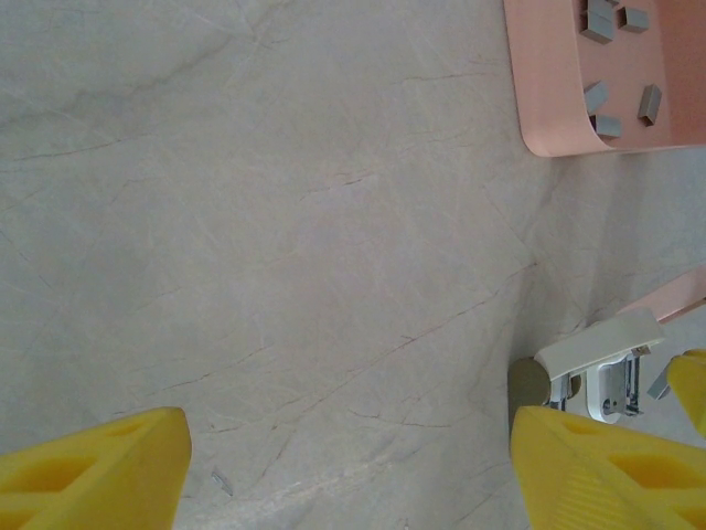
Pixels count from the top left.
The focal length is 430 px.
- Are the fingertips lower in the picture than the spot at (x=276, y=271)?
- yes
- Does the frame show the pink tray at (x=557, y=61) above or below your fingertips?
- above
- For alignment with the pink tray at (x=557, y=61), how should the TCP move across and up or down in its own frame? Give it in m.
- right: 0.11 m, up: 0.07 m
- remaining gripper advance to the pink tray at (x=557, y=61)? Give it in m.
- 0.17 m
